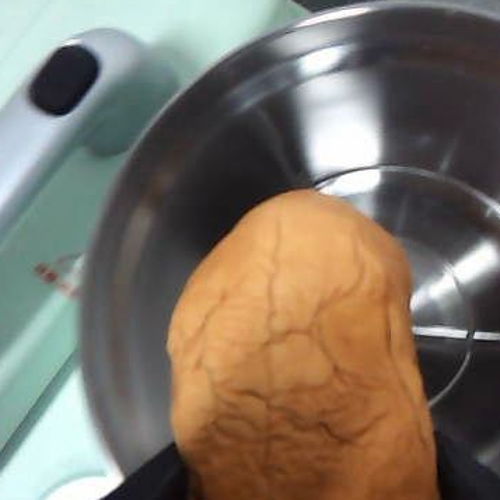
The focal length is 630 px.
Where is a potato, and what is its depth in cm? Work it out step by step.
Position in the image: (301, 419)
Endpoints: (175, 433), (427, 405)
Size in pixels = √((427 - 175)² + (433 - 405)²) = 254 px
True size ≈ 4.5 cm
Depth = focal length × true size / size in pixels = 630 × 4.5 / 254 = 11.2 cm
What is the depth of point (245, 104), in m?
0.174
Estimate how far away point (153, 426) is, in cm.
16.6
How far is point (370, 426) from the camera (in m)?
0.108
